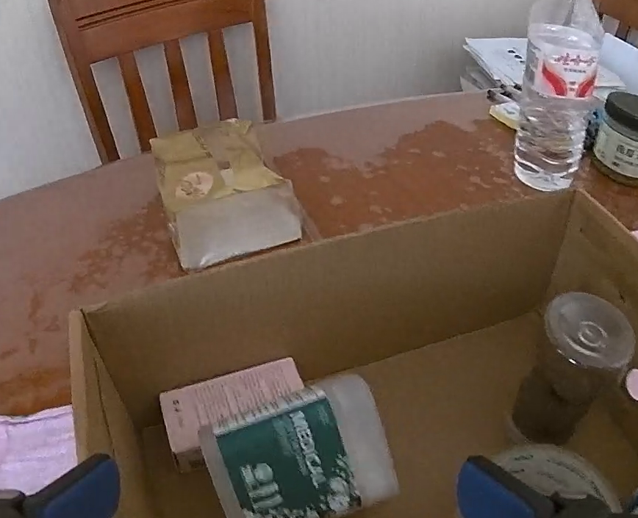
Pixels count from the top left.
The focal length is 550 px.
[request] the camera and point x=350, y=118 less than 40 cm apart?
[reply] nope
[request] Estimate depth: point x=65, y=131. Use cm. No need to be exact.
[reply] 97
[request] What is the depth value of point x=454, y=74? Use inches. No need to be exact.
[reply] 48
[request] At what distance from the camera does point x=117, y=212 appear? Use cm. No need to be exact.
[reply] 47
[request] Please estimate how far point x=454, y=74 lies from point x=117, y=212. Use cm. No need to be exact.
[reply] 99
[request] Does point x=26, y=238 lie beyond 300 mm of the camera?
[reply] yep
